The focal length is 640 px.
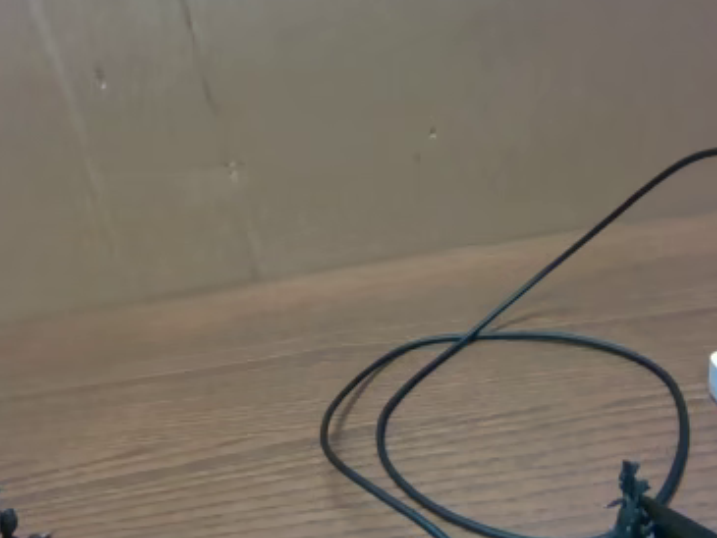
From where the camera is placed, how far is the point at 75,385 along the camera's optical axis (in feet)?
1.73

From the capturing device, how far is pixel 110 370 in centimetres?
54.3

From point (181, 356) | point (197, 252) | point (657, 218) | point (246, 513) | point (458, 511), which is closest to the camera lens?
point (458, 511)

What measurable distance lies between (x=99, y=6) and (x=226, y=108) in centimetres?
14.3

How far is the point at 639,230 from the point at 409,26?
26.9 centimetres

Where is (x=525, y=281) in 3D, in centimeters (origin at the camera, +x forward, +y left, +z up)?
(54.3, -13.7, -1.1)

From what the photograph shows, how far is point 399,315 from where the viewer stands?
531mm

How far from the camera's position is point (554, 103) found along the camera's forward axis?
0.57 m

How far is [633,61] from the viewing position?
1.834 feet

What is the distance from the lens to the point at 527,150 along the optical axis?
0.59m

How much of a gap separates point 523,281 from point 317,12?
0.29 m

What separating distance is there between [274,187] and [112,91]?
17.6 cm

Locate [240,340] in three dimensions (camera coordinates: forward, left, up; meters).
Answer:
(0.546, 0.103, -0.062)

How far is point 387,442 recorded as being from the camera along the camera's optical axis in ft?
1.27

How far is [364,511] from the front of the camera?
1.117 ft

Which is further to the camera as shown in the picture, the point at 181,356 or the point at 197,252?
the point at 197,252

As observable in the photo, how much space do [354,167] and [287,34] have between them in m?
0.13

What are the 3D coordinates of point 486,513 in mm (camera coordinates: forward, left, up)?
(325, -64, -125)

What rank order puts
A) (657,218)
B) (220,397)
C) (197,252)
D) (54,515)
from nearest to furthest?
1. (54,515)
2. (220,397)
3. (657,218)
4. (197,252)

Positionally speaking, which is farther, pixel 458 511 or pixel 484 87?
pixel 484 87

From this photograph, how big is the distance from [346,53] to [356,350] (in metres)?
0.26

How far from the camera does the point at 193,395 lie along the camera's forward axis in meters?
0.48
